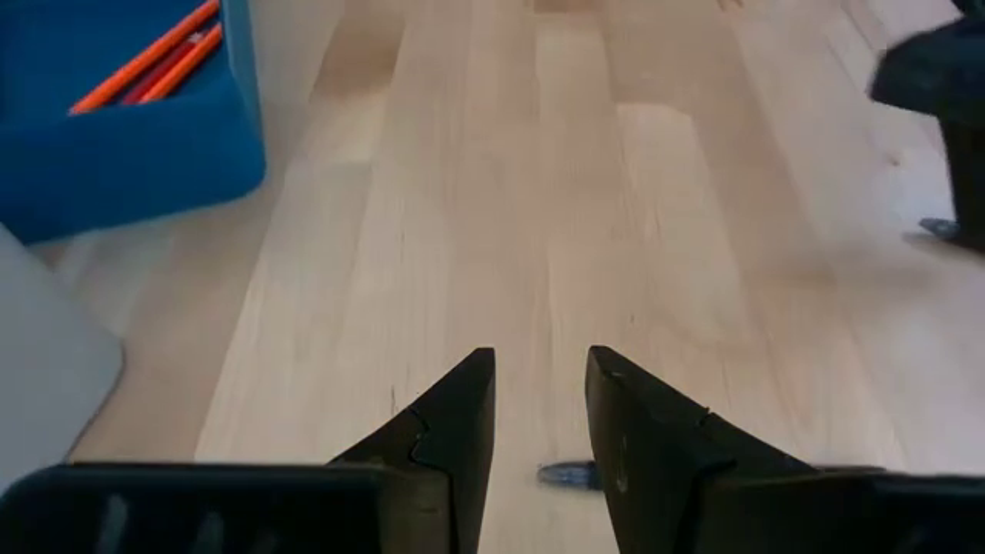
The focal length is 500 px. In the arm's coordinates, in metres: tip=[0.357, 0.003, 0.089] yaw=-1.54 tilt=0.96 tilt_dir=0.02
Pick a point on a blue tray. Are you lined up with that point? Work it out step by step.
Blue tray: pixel (120, 163)
Where the gripper would land if it went straight down: (518, 480)
Offset right in the image ~ -0.176 m
Offset up in the image ~ 0.120 m
Image right, in the arm's axes = (cos(yaw), sin(yaw)) = (cos(-1.54), sin(-1.54)) = (0.031, -1.000)
Image up, in the arm's axes = (-sin(yaw), cos(yaw)) = (1.000, 0.031)
Move = offset right * image right + offset up * image up = -0.176 * (0.031, -1.000) + 0.120 * (1.000, 0.031) = (0.115, 0.180) m
New position = tip + move = (0.357, 0.003) + (0.115, 0.180) = (0.472, 0.183) m
Distance to move = sqrt(0.115**2 + 0.180**2) = 0.214 m
Lined up (within 0.02 m)? 0.214 >= 0.02, so no
